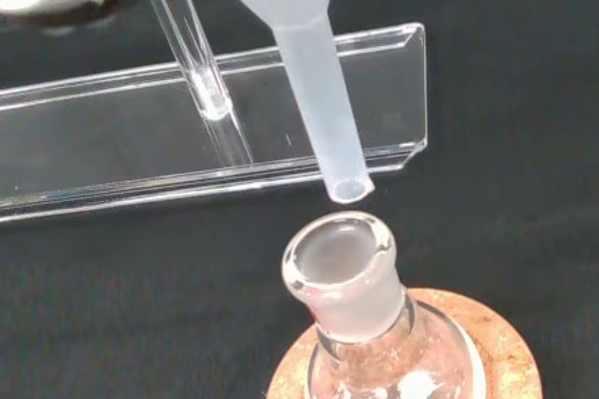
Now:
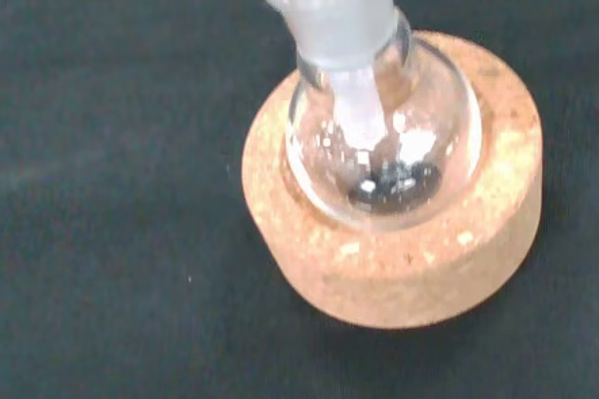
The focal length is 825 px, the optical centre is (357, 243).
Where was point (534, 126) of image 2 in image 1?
[531, 367]
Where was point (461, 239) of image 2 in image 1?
out of view
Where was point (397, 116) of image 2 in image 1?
[409, 373]
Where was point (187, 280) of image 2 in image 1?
out of view
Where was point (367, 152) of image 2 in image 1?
out of view
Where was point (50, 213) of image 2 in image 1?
out of view
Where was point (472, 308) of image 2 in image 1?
out of view
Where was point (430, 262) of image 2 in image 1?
out of view
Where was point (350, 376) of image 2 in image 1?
out of view
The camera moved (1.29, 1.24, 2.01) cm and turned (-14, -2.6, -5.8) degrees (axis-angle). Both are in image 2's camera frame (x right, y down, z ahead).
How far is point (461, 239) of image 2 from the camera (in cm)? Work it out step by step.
Match in image 1: out of view, so can't triangulate
Depth by eye ≈ 19.5 cm
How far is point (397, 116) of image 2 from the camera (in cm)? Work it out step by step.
Match in image 1: (409, 373)
Lens distortion: small
Corrected for the turn = (409, 373) rotated by (14, 2.6, 5.8) degrees = (443, 177)
Shift in y = 177 − 116 = 61 px
Pixels from centre = 177 − 243 = -66 px
Depth = (focal length × move down − pixels from centre × move ahead) ÷ shift = (825 × 1.24 − (-66) × 2.01) ÷ 61 = (1023 − (-132.66)) ÷ 61 = 1155.66 ÷ 61 = 18.9 cm
